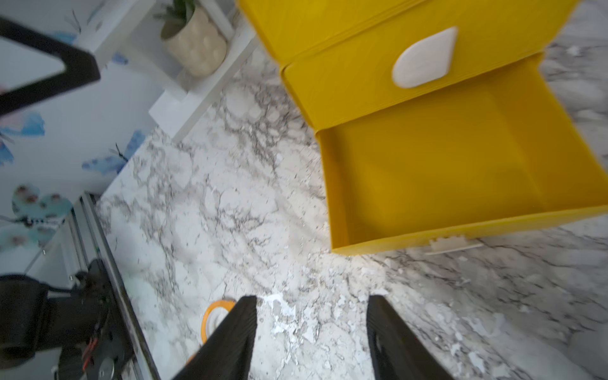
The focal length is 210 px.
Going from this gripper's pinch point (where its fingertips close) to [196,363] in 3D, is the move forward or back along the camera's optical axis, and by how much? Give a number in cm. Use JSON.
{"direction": "back", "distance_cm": 3.6}

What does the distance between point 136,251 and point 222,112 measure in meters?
0.28

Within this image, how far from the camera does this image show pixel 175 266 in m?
0.32

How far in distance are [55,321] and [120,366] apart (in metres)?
0.10

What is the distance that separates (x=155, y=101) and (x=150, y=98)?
0.01 m

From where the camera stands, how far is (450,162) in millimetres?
223

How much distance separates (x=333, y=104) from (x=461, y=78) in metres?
0.10

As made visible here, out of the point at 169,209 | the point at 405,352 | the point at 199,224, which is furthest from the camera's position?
the point at 169,209

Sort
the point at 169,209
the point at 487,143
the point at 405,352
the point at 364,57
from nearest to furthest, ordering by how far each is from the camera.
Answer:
the point at 405,352, the point at 364,57, the point at 487,143, the point at 169,209

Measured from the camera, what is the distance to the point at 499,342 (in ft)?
0.55

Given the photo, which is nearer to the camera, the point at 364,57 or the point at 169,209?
the point at 364,57

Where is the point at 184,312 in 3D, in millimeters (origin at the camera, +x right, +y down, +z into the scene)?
(-166, 159, 292)

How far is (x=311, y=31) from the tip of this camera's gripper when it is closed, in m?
0.14

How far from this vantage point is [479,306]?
0.18 metres

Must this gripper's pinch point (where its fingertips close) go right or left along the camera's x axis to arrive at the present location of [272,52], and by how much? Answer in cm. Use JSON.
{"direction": "left", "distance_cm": 2.1}

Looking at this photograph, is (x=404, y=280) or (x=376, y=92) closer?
(x=376, y=92)

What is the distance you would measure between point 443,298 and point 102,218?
609mm

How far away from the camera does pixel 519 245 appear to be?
183mm

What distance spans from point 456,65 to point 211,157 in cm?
35.3

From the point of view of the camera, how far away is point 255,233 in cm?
28.9

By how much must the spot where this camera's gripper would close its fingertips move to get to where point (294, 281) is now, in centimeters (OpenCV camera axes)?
(-1.4, 5.0, 15.2)

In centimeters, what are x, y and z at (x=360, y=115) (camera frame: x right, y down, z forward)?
(5.0, -6.1, 19.2)

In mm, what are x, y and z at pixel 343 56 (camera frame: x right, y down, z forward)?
(25, -83, 143)

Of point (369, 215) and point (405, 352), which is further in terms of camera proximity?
point (369, 215)

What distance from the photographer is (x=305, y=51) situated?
13.4 centimetres

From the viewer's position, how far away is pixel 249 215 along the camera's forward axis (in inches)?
11.92

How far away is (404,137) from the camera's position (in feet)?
0.82
